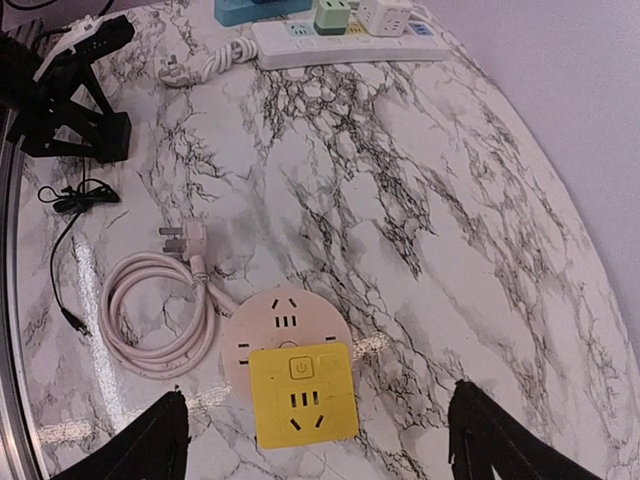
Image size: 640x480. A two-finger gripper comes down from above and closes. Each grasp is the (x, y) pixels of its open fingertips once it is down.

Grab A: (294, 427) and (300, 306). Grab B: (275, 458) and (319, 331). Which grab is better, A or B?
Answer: B

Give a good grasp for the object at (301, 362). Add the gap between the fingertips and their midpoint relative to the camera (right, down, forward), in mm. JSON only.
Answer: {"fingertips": [[236, 400], [357, 386]], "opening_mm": 80, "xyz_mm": [-9, 101, 207]}

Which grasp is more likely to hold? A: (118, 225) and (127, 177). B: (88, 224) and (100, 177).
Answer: B

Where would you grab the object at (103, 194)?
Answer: [[88, 231], [92, 179]]

